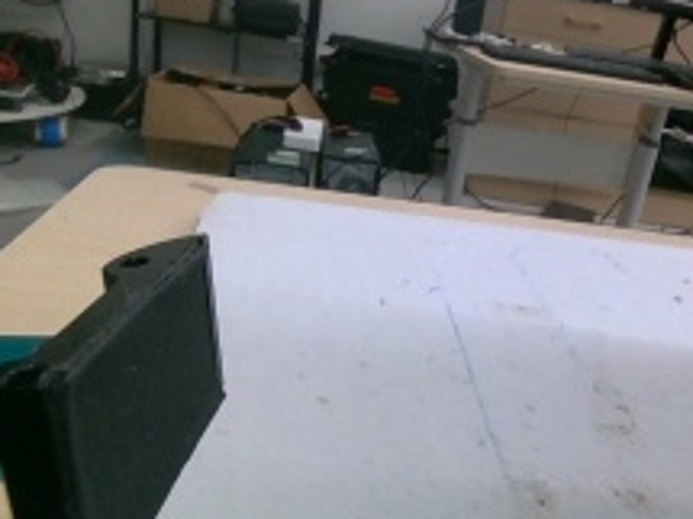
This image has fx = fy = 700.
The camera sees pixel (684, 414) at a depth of 29 cm.
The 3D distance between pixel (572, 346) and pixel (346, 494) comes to 16 cm.
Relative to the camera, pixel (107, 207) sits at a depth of 47 cm.
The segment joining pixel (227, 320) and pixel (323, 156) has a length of 150 cm.
